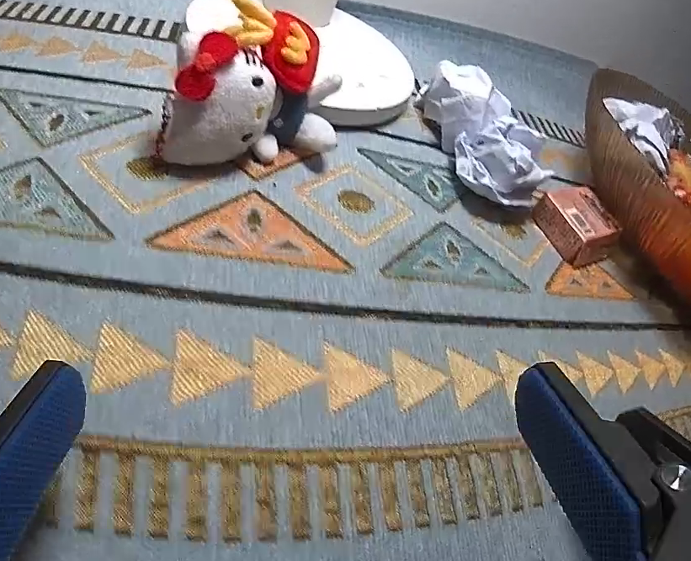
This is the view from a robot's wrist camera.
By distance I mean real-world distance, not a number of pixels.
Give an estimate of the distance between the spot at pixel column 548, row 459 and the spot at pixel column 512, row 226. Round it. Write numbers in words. Eight inches.
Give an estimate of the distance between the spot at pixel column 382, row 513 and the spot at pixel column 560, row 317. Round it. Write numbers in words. Six inches.
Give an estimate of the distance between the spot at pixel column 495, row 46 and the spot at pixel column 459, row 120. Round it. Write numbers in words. Eight inches.
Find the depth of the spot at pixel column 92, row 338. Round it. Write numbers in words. Six inches.
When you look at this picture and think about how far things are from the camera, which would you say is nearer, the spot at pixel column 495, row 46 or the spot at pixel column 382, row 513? The spot at pixel column 382, row 513.
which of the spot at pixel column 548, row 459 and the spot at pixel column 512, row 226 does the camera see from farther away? The spot at pixel column 512, row 226.
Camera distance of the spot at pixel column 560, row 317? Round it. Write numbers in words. Ten inches.
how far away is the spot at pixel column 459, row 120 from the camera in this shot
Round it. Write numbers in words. Twelve inches.
